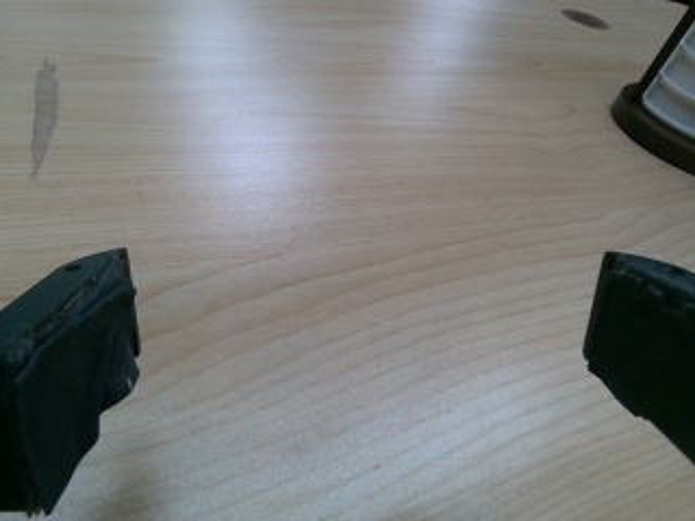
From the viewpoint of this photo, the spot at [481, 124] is 267 mm away.
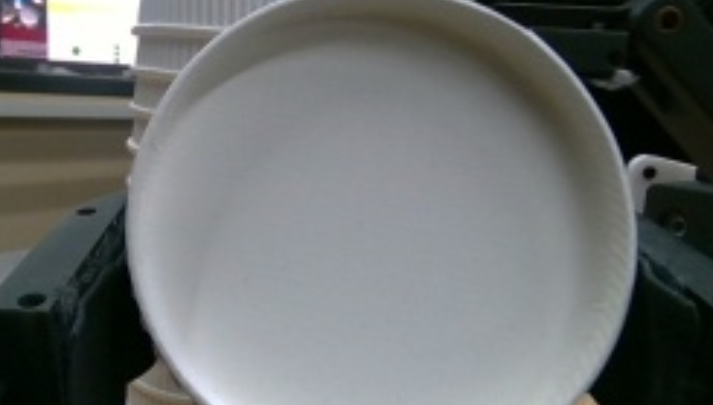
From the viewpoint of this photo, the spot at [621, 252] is 82 mm away.
